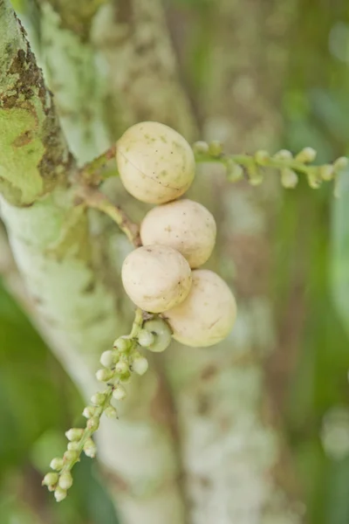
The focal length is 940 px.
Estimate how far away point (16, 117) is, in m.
0.332
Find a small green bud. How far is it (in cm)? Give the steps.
Pixel: (159, 334)
Opposite edges: (155, 320), (162, 350)
Size in pixels = sqrt((162 - 155)^2 + (350 - 320)^2) = 31 px
Actual size ≈ 1.1 cm
Distance = focal length * actual size / size in pixels = 940 * 1.1 / 31 = 33.4 cm
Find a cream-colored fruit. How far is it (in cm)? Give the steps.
Pixel: (154, 162)
Opposite edges: (129, 127), (180, 196)
Size in pixels = sqrt((180 - 129)^2 + (196 - 127)^2) = 86 px
Actual size ≈ 3.1 cm
Distance = focal length * actual size / size in pixels = 940 * 3.1 / 86 = 33.9 cm
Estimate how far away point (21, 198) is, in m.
0.369
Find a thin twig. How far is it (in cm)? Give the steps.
Pixel: (111, 211)
Opposite edges: (79, 186), (140, 241)
Size in pixels = sqrt((140 - 79)^2 + (241 - 186)^2) = 82 px
Actual size ≈ 3.1 cm
Distance = focal length * actual size / size in pixels = 940 * 3.1 / 82 = 35.5 cm
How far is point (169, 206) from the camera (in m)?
0.352
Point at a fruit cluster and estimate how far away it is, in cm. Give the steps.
Pixel: (172, 239)
Opposite edges: (144, 122), (198, 346)
Size in pixels = sqrt((198 - 144)^2 + (346 - 122)^2) = 230 px
Actual size ≈ 8.5 cm
Distance = focal length * actual size / size in pixels = 940 * 8.5 / 230 = 34.7 cm
